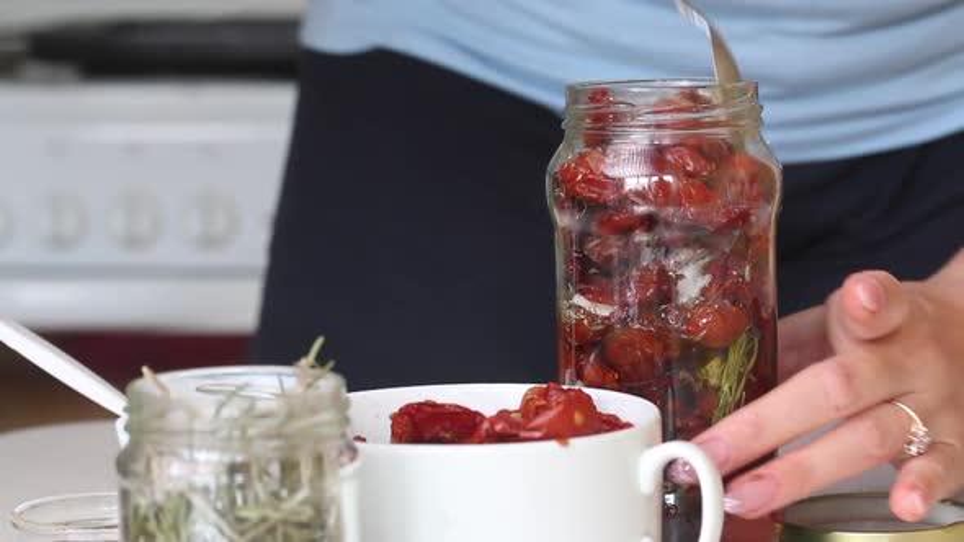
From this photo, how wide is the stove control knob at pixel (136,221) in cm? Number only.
4.5
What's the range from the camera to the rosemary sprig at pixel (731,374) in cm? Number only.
92.2
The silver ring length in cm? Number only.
2.1
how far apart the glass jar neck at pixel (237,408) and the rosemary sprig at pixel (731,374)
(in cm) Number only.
22.9
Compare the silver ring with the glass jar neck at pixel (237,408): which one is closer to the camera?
glass jar neck
